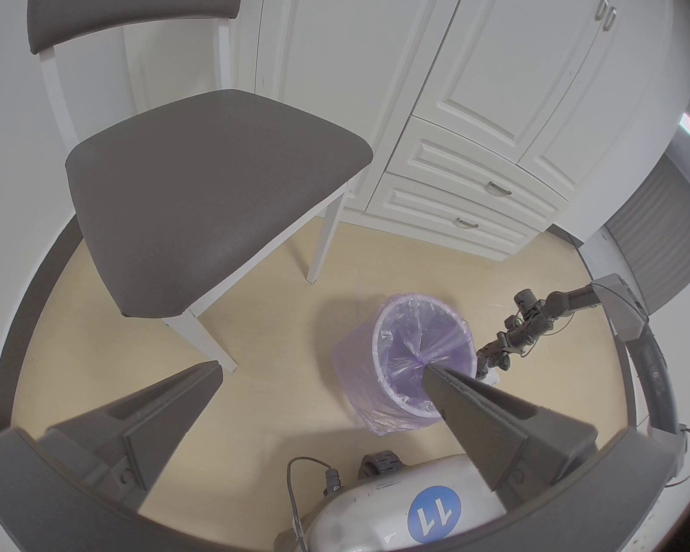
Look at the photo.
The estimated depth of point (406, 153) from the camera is 0.574 m.
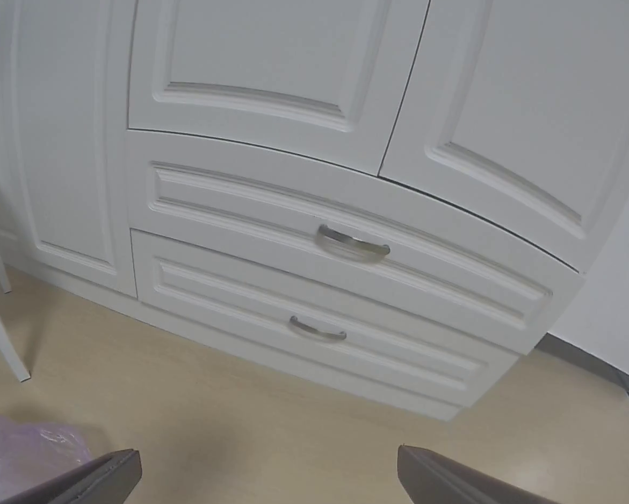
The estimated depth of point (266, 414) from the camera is 0.479 m.
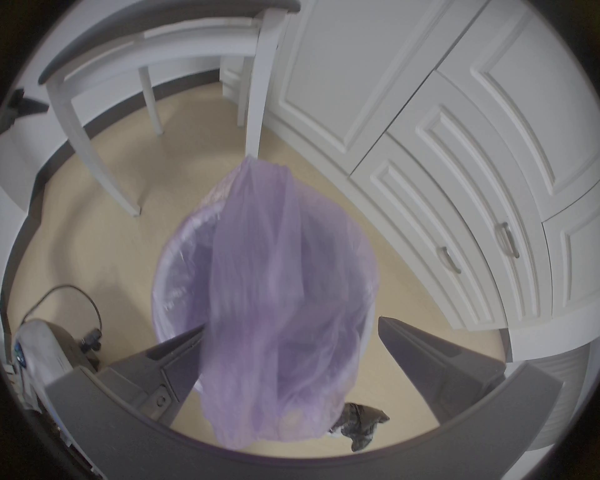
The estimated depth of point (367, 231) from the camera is 0.527 m.
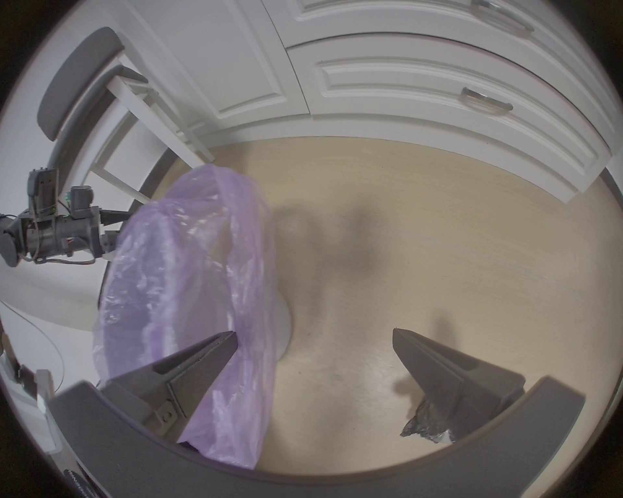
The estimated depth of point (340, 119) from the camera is 0.366 m.
